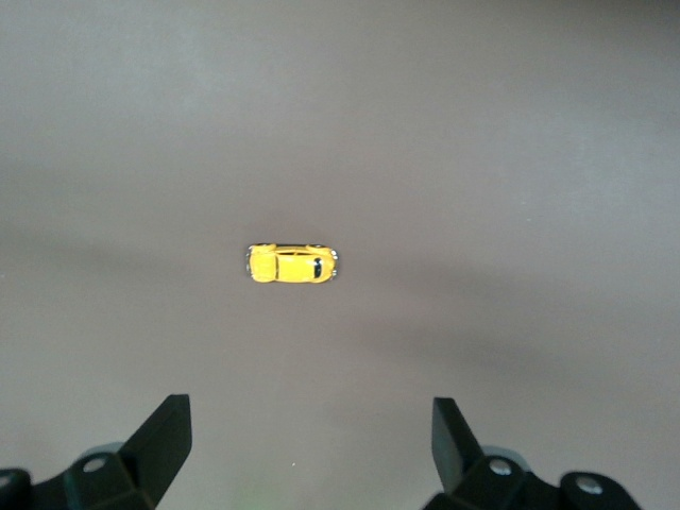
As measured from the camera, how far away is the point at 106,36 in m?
0.46

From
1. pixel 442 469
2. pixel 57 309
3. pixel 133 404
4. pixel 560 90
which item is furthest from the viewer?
pixel 133 404

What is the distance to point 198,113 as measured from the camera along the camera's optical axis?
48.4 cm

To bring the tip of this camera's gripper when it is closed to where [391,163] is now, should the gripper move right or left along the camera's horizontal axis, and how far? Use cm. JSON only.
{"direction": "right", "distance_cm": 7.0}

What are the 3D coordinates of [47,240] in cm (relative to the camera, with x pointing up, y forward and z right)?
(2.0, 52.0, -37.7)

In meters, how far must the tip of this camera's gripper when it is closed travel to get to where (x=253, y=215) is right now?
0.38

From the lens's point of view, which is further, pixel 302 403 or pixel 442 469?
pixel 302 403

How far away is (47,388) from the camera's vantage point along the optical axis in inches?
22.50

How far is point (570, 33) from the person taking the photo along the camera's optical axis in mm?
464

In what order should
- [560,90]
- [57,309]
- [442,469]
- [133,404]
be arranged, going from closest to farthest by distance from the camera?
[442,469]
[560,90]
[57,309]
[133,404]

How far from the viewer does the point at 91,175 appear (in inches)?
19.70

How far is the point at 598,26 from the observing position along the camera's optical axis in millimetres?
462

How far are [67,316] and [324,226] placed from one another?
0.37m

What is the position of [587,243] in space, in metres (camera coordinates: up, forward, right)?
(0.016, 0.523, 0.313)

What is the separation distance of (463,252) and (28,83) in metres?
0.56

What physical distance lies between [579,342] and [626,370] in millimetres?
83

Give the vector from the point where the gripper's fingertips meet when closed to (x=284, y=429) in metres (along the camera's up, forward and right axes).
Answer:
(-0.189, 0.425, -0.073)

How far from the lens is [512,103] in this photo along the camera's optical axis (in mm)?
482

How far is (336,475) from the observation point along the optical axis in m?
0.61

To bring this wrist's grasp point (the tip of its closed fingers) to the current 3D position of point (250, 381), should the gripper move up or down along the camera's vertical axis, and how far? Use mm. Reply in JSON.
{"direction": "down", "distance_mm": 114}

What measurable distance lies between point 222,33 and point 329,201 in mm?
226

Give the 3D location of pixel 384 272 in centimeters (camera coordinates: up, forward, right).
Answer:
(-2.1, 53.3, 5.3)

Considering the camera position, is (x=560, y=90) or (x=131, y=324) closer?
(x=560, y=90)

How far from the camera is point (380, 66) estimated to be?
0.47m

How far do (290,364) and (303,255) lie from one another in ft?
0.54

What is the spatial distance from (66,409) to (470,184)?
63.5cm

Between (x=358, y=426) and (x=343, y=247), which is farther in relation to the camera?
(x=358, y=426)
